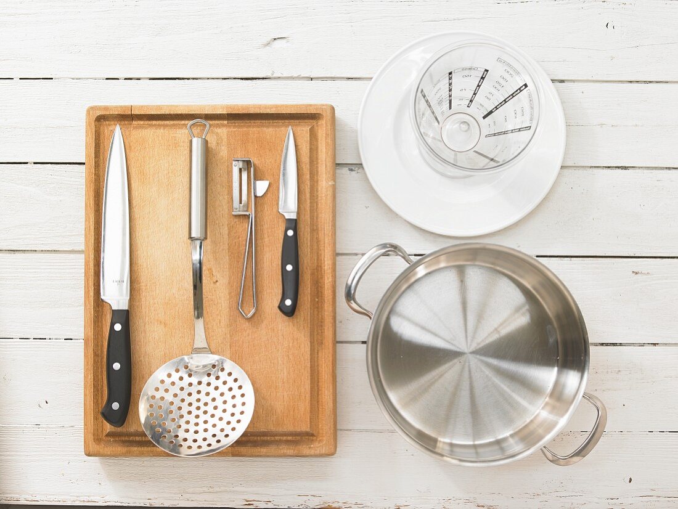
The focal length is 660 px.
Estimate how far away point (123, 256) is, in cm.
66.9
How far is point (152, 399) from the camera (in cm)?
66.3
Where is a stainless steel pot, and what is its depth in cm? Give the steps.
Position in the image: (477, 355)
Edges: (357, 264), (595, 445)
Size in the image = sqrt((595 - 357)**2 + (445 - 264)**2) = 299 px
Physical size ~ 30.2 cm
Distance from the camera = focal length * physical size / size in the image = 660 * 30.2 / 299 = 66.7 cm
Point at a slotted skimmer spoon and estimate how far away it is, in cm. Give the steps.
Position in the image: (198, 377)
Edges: (196, 455), (198, 119)
Size in the image = sqrt((198 - 196)**2 + (455 - 119)**2) = 336 px
Physical size ~ 33.9 cm
Distance from the camera = focal length * physical size / size in the image = 660 * 33.9 / 336 = 66.6 cm
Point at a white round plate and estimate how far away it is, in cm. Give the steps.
Position in the image: (437, 188)
Edges: (360, 107), (541, 198)
Size in the image = sqrt((541 - 360)**2 + (198 - 107)**2) = 203 px
Physical size ~ 21.1 cm
Distance from the camera = focal length * physical size / size in the image = 660 * 21.1 / 203 = 68.6 cm
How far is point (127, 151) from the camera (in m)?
0.69
